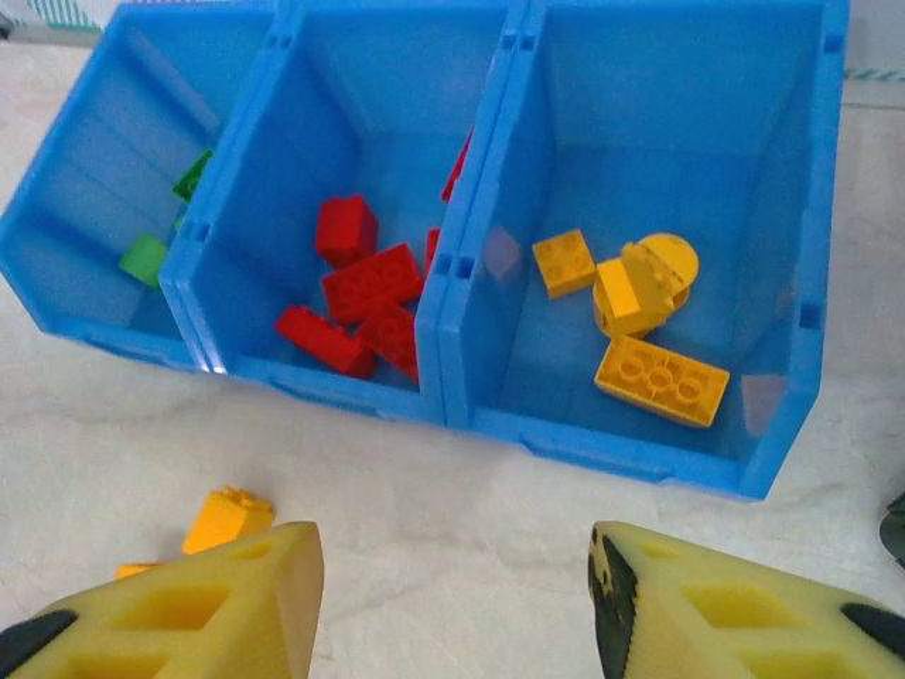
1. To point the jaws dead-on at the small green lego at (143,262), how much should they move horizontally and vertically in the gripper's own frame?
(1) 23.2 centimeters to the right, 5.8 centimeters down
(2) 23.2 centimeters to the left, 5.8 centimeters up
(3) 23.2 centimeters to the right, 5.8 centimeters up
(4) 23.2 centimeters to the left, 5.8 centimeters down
4
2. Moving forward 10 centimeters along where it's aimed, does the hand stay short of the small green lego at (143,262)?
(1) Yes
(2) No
1
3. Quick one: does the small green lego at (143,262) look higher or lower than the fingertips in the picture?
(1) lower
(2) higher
2
